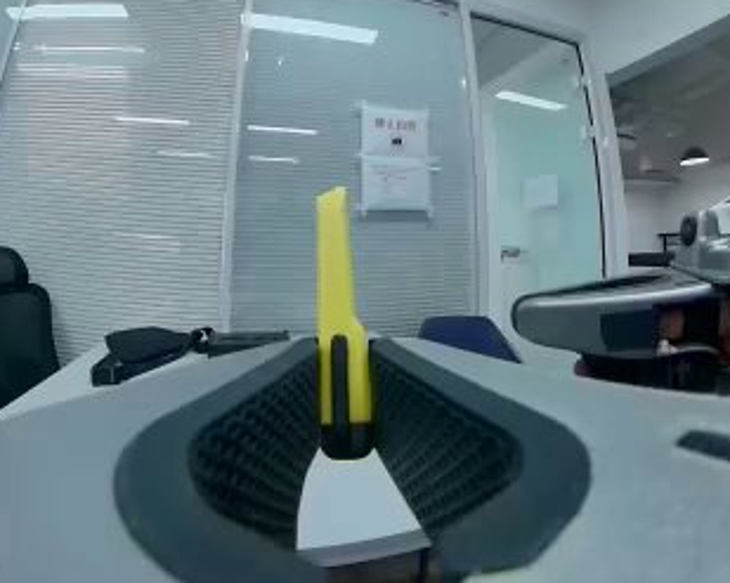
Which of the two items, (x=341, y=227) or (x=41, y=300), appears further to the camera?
(x=41, y=300)

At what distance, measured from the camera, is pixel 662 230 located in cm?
411.1

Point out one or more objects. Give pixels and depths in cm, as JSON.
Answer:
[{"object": "knife", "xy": [334, 322], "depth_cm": 12.5}]

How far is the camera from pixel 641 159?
345.7cm

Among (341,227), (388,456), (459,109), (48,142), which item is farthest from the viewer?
(459,109)

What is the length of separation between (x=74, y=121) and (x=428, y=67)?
5.044ft

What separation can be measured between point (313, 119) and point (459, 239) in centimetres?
81.1

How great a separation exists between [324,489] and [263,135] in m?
1.164

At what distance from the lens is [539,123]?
1.656 metres

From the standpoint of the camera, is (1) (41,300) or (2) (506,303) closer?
(1) (41,300)

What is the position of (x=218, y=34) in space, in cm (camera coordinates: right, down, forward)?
(-59.6, -100.2, 109.2)

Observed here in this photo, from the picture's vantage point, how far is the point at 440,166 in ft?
4.790

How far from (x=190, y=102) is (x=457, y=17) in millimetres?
1356

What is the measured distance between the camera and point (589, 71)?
1.673 metres

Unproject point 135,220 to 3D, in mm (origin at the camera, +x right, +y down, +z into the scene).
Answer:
(-832, -213, 1136)

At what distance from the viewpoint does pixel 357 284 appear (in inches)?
56.19

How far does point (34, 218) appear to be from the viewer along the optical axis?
1.011 m

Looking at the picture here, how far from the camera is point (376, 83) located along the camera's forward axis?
4.332 feet
